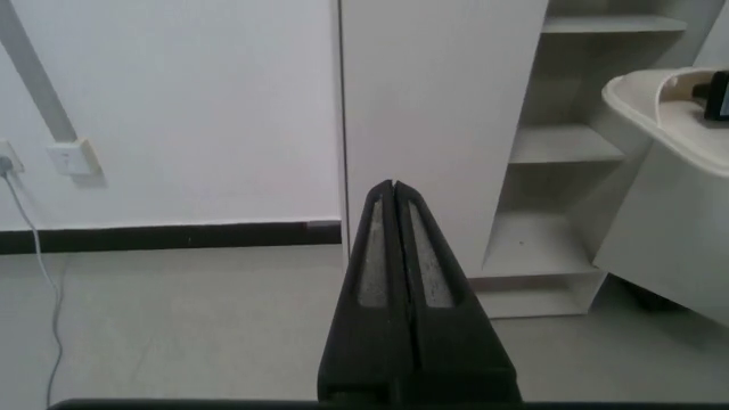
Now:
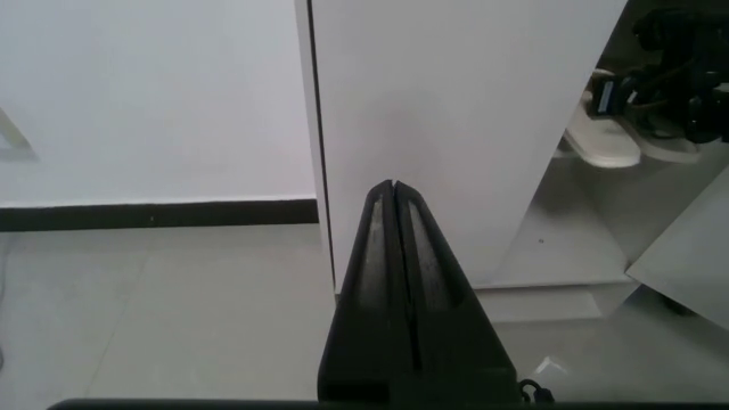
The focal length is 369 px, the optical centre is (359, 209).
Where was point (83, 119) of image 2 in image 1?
[150, 151]
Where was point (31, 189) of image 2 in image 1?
[94, 213]
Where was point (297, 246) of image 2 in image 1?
[315, 260]
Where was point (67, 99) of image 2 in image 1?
[141, 136]
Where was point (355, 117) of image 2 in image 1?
[373, 125]
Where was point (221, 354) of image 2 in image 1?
[252, 346]
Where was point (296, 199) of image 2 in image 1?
[317, 220]
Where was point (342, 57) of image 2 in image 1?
[366, 83]
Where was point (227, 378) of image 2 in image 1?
[258, 365]
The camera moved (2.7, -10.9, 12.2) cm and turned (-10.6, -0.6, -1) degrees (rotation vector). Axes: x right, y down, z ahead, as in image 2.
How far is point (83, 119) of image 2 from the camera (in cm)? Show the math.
Same point in image 1: (150, 151)
Lens distortion: small
Corrected for the turn = (150, 151) rotated by (10.6, 0.6, 1) degrees = (147, 75)
Disparity in x = 147 − 83 = 64 px
Pixels from centre = 147 − 359 = -212 px
Depth = (focal length × move right − pixels from centre × move ahead) ÷ disparity = (369 × 2.7 − (-212) × 12.2) ÷ 64 = (996.3 − (-2586.4)) ÷ 64 = 3582.7 ÷ 64 = 56.0 cm
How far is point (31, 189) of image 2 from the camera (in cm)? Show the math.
Same point in image 1: (94, 213)
Lens distortion: small
Corrected for the turn = (94, 213) rotated by (10.6, 0.6, 1) degrees = (96, 140)
Disparity in x = 96 − 31 = 65 px
Pixels from centre = 96 − 359 = -263 px
Depth = (focal length × move right − pixels from centre × move ahead) ÷ disparity = (369 × 2.7 − (-263) × 12.2) ÷ 65 = (996.3 − (-3208.6)) ÷ 65 = 4204.9 ÷ 65 = 64.7 cm
